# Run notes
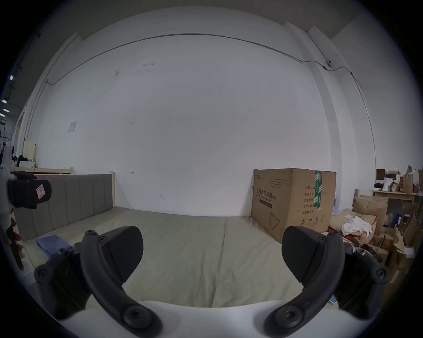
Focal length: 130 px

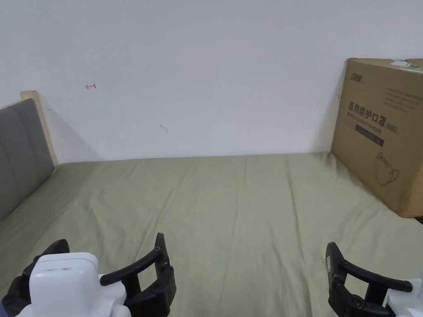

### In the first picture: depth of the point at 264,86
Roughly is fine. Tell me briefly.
Close to 1.3 m.

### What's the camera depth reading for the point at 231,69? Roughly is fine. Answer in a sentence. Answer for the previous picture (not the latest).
It's about 1.3 m away.

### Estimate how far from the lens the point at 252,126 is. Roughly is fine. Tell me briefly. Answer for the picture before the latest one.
1.3 m, roughly.

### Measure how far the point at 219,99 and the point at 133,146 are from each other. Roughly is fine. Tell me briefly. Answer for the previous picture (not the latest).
1.1 m

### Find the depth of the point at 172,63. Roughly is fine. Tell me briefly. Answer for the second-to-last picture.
1.2 m.

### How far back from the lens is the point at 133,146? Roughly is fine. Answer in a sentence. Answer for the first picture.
The camera is 1.2 m from the point at 133,146.

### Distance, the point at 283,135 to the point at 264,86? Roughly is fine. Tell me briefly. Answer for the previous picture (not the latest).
0.7 m

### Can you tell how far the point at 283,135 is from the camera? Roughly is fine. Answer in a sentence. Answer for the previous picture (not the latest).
It's 1.3 m away.

